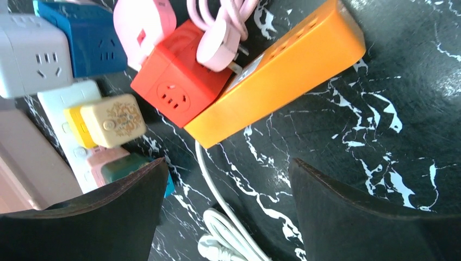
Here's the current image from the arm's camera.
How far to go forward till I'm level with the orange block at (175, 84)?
About 7.1 centimeters, forward only.
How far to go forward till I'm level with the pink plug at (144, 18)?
About 11.3 centimeters, forward only.
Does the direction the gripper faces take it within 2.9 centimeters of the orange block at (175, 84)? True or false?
false
